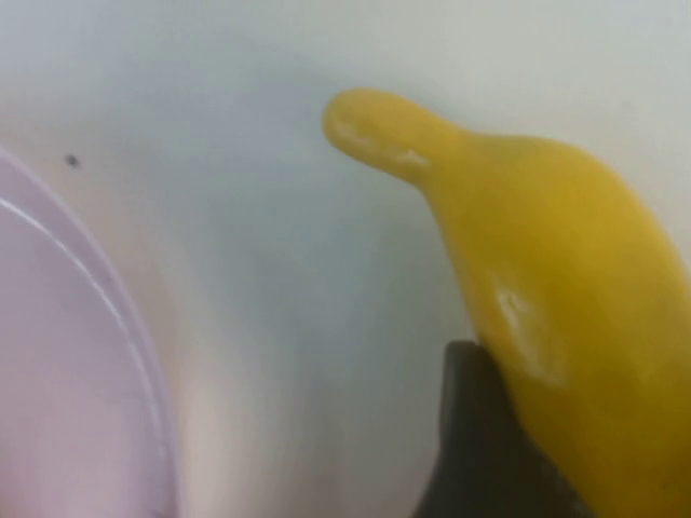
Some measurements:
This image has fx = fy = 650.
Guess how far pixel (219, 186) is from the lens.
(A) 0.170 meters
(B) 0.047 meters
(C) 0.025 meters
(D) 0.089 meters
A
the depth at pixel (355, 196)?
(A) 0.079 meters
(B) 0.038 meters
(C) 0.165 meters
C
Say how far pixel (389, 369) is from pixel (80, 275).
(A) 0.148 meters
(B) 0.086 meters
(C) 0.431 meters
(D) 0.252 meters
B
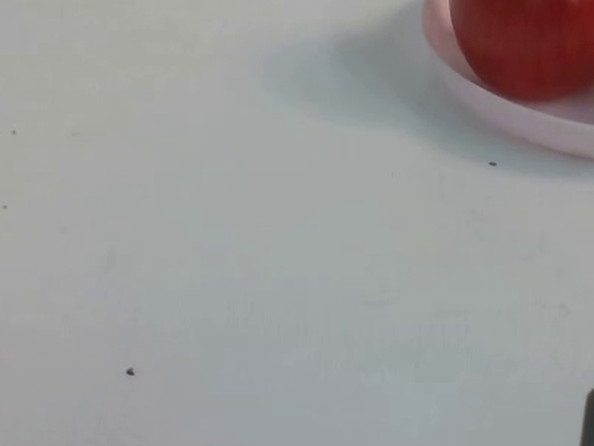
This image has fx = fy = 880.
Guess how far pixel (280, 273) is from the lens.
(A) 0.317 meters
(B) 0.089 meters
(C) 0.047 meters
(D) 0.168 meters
A
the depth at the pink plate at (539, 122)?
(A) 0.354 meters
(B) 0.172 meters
A
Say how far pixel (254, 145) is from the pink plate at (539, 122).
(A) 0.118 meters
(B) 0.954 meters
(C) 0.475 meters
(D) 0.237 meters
A
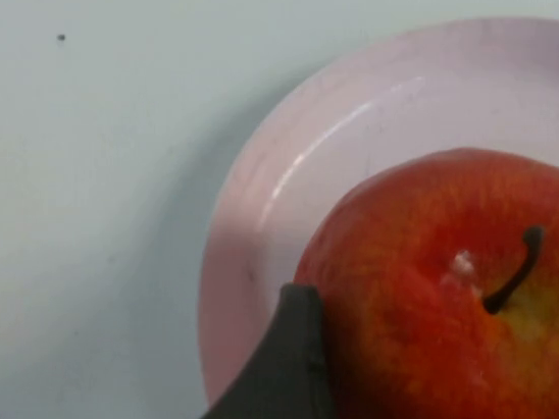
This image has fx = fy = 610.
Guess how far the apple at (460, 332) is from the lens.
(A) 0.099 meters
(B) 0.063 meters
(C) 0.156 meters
A
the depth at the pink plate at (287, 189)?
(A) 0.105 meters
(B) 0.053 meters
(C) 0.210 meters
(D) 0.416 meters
C
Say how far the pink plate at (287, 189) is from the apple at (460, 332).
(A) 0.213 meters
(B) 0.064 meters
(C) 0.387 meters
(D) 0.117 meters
D
